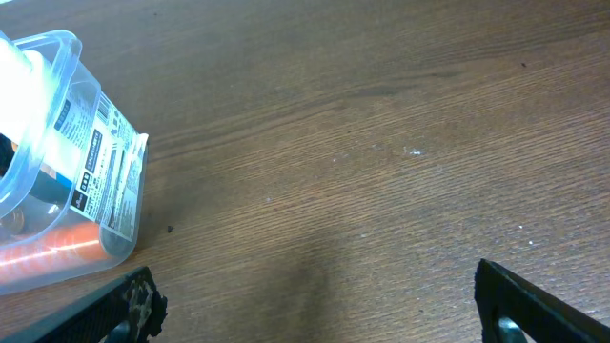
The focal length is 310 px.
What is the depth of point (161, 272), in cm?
20.4
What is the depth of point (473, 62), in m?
0.256
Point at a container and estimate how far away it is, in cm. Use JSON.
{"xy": [72, 147], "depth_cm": 17.4}
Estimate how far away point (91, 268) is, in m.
0.203
